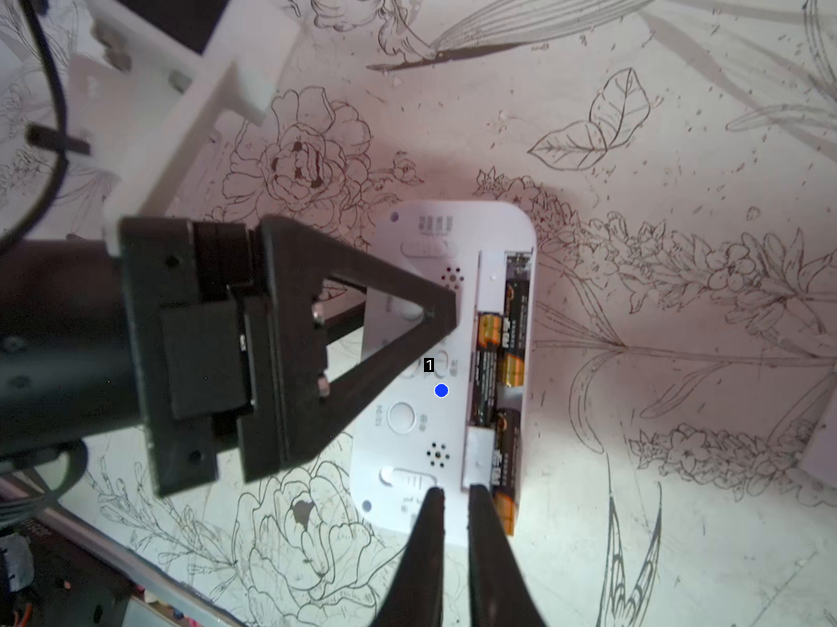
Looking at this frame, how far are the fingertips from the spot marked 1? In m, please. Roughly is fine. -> 0.06
